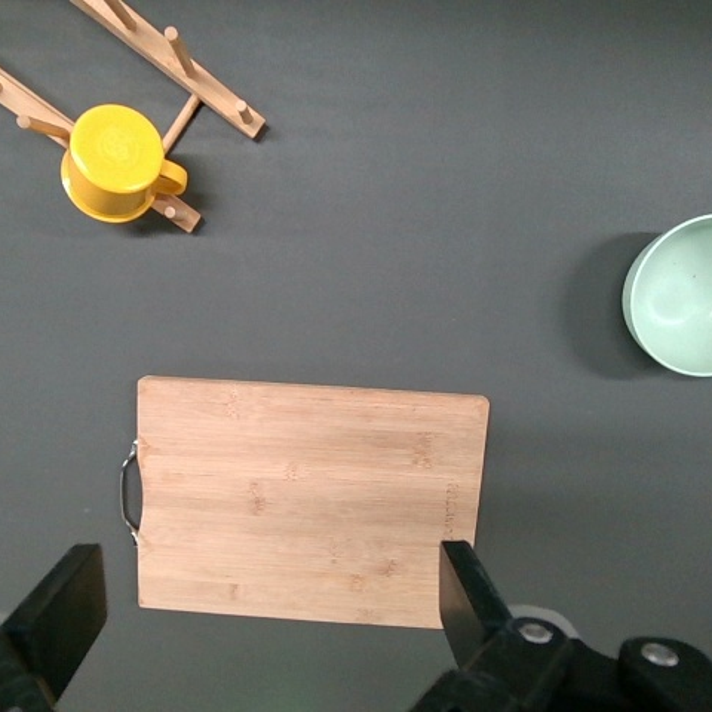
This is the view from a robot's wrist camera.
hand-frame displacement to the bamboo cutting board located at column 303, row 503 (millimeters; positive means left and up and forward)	[-3, -110, 389]
